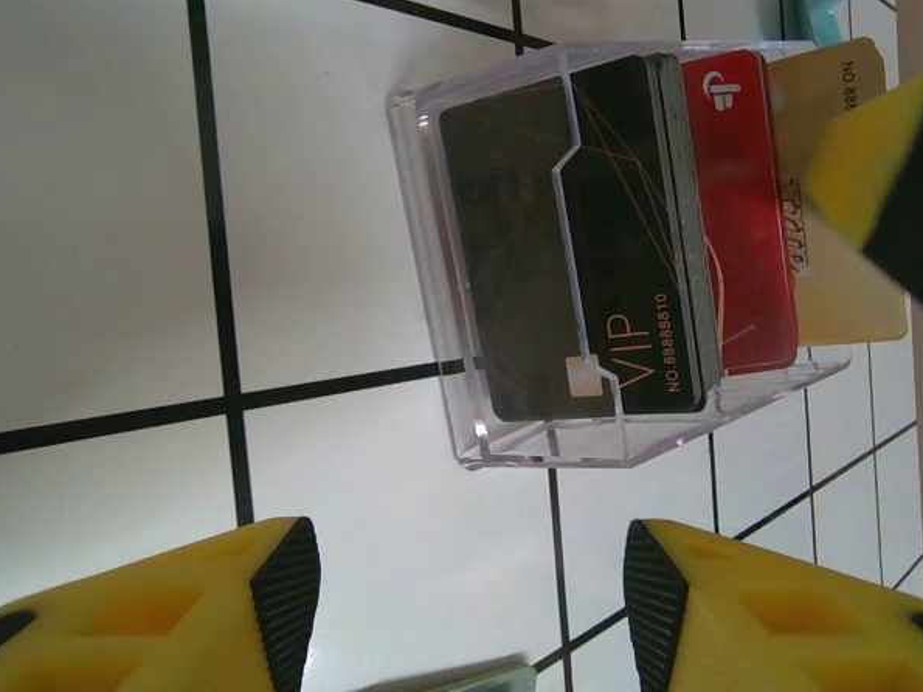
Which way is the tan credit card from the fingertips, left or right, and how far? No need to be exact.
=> 0.11 meters right
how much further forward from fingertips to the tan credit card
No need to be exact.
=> 0.09 meters
